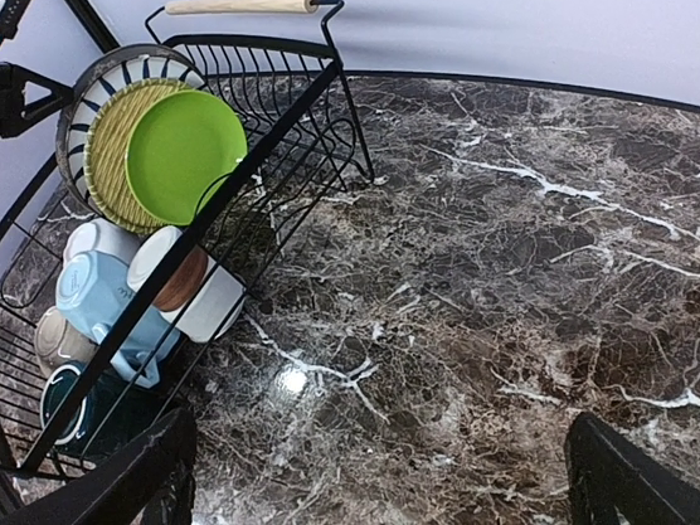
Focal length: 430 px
If you start at the light blue mug and move toward the lime-green plate near 186,144 in the picture, do you go down or up? -> Up
The light blue mug doesn't move. Which direction in the frame, up or down, does the woven plate near 117,118 have to travel to reach it? -> Down
Based on the image, should the gripper go left or right to retreat from the lime-green plate near 186,144? -> Right
Assume the gripper stays where it is. Does the light blue mug need to move right to align with it? -> Yes
would moving the woven plate near 117,118 left put more distance between it and the gripper? -> Yes
Would a robot that picked up the light blue mug and carried it to the lime-green plate near 186,144 need to move it farther from the camera or closer to the camera? -> Farther
